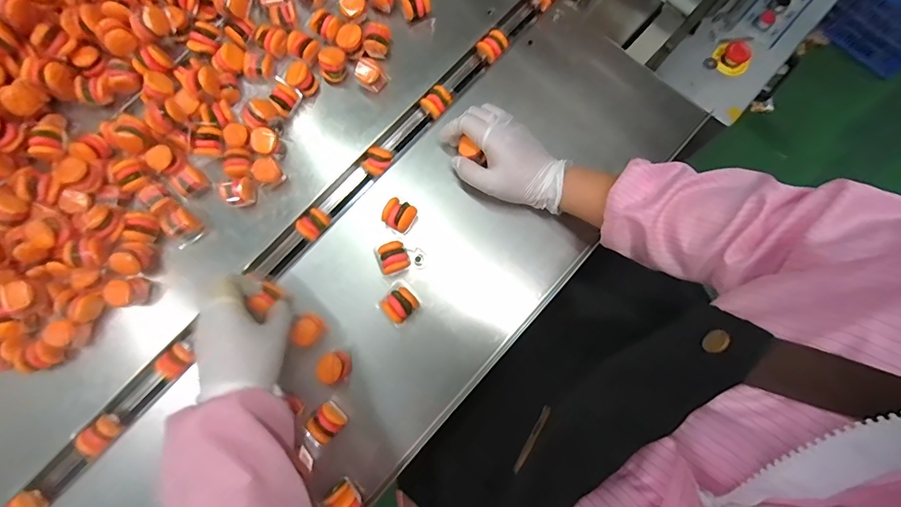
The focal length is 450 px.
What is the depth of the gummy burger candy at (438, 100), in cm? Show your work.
Edge pixels: (448, 90), (425, 113)
True size ≈ 3.8 cm
Apparent size = √((448 − 425)² + (113 − 90)²) = 33 px
Distance from the camera = focal length × true size / apparent size = 450 × 3.8 / 33 = 51.8 cm
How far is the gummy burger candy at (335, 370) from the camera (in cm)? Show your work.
Edge pixels: (315, 367), (351, 367)
True size ≈ 3.7 cm
Apparent size = 351 − 315 = 36 px
Distance from the camera = focal length × true size / apparent size = 450 × 3.7 / 36 = 46.2 cm
